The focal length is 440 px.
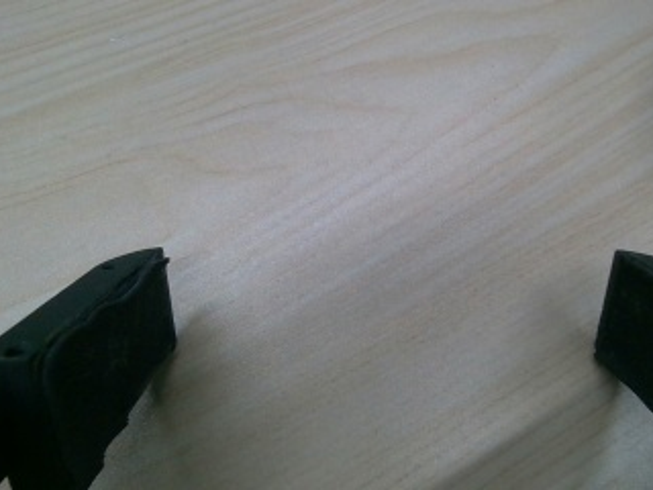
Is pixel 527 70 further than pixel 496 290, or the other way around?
pixel 527 70

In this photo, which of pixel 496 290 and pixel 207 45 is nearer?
pixel 496 290

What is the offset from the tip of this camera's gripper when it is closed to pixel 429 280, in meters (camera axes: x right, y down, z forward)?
(0.009, 0.002, -0.011)

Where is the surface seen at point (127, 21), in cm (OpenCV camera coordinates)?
(-6.5, -7.3, 14.6)

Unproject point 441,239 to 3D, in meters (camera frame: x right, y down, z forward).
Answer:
(0.028, -0.001, 0.106)

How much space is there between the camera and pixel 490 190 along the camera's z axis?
0.367ft

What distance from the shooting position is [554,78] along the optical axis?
0.128 m

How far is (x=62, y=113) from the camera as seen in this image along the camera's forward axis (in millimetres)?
129

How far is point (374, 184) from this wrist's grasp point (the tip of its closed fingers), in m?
0.022

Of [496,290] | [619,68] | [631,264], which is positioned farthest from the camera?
[619,68]

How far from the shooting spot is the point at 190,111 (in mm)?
127

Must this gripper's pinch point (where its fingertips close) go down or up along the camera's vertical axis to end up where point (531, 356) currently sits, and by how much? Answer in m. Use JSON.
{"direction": "down", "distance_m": 0.018}

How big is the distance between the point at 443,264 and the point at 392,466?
0.045 metres

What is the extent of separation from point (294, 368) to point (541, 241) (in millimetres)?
66

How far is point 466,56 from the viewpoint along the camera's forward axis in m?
0.134

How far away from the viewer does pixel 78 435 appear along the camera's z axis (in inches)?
2.42

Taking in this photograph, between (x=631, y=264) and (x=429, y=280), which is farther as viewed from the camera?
(x=429, y=280)

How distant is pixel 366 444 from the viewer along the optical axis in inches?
3.42

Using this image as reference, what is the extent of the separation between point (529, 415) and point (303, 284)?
0.181 ft

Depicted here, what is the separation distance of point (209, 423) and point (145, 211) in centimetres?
5.5

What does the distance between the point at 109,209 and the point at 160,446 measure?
2.33 inches

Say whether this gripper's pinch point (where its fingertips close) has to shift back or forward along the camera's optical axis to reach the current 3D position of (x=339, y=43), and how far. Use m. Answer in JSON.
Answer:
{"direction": "forward", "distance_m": 0.026}

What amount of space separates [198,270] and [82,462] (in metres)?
0.049

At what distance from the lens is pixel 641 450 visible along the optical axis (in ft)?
0.276

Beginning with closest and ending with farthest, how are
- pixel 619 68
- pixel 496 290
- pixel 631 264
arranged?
pixel 631 264 < pixel 496 290 < pixel 619 68

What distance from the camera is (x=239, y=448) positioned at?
0.088m

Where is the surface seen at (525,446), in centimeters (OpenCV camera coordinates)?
(3.9, 4.0, 8.5)
